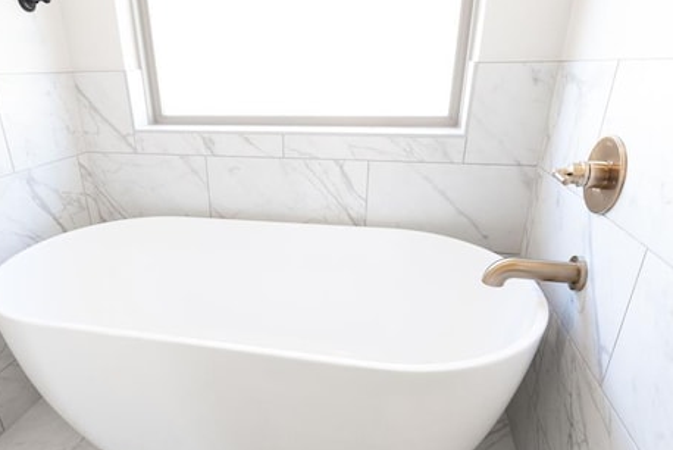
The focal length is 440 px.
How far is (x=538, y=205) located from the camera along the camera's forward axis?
4.64 feet

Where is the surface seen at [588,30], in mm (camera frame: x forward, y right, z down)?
(1172, 611, -477)

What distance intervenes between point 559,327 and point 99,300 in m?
1.46

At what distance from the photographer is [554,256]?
4.02 feet

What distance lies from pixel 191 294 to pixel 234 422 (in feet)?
2.49

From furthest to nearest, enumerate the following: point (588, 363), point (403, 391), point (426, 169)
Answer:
point (426, 169)
point (588, 363)
point (403, 391)

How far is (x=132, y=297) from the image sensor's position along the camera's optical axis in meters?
1.57

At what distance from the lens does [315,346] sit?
1565 mm

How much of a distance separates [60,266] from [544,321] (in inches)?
56.3

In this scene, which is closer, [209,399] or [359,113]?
[209,399]

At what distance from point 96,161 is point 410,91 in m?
1.23

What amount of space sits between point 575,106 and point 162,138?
1309 mm

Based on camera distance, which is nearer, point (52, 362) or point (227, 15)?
point (52, 362)

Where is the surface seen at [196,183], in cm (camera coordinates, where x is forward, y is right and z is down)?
(162, -54, -16)

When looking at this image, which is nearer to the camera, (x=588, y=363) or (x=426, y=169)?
(x=588, y=363)

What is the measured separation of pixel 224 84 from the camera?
1651mm

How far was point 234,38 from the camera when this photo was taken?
1.59 meters

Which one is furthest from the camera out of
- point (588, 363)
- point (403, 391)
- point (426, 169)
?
point (426, 169)

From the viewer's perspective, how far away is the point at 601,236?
3.16 feet

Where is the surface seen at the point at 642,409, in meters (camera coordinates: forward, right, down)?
(0.77, 0.49, 0.30)

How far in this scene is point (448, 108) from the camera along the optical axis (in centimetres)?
158

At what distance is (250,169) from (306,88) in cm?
36

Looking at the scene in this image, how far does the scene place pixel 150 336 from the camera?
0.86 meters
